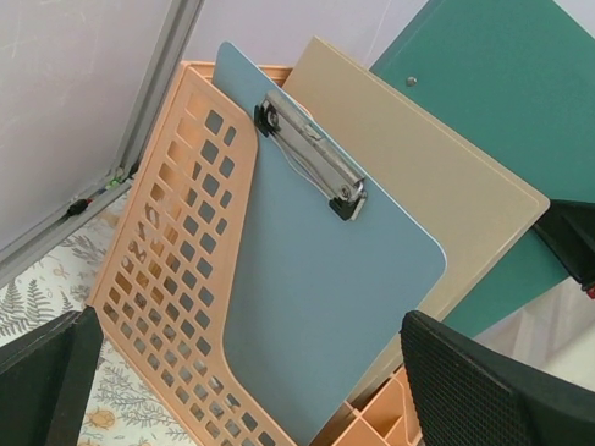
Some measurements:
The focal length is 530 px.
Answer this for the image: pixel (391, 429) closer to the camera than pixel (589, 132)?
Answer:
nope
Answer this for the image: pixel (339, 20) closer to the camera than pixel (54, 358)?
Answer:
nope
Answer this for the image: pixel (412, 225) closer to the camera than pixel (66, 218)?
Answer:
yep
How far from the camera would you say pixel (202, 285) is? No need to be exact. Write numbers in words.
Answer:
forty-one centimetres
